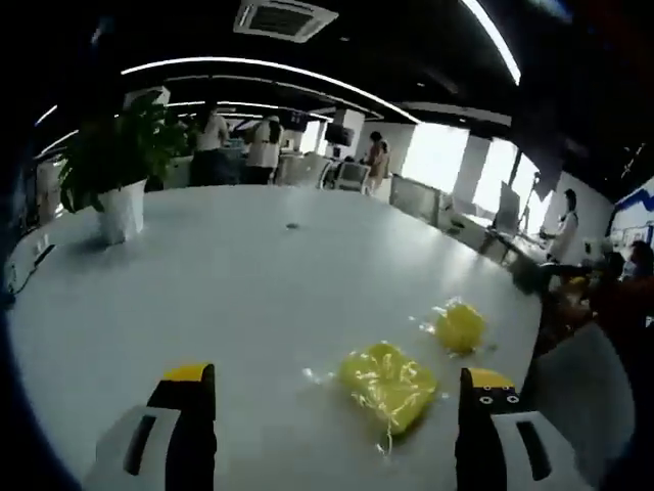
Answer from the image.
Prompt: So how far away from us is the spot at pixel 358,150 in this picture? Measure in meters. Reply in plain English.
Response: The distance from the camera to the spot at pixel 358,150 is 4.725 m.

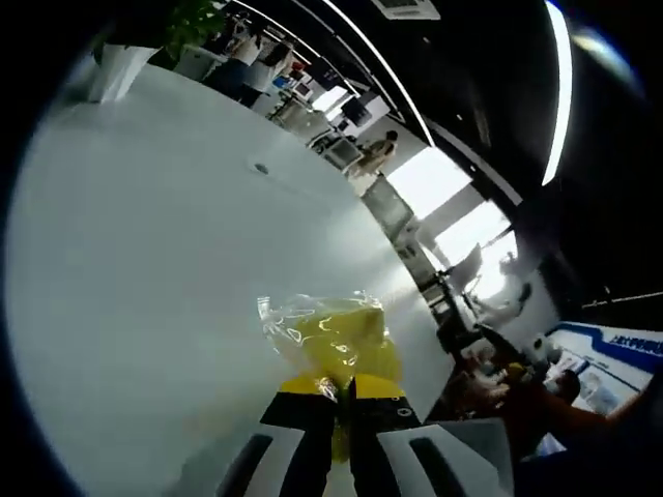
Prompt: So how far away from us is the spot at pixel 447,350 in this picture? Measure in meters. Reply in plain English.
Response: The distance from the camera to the spot at pixel 447,350 is 0.696 m.

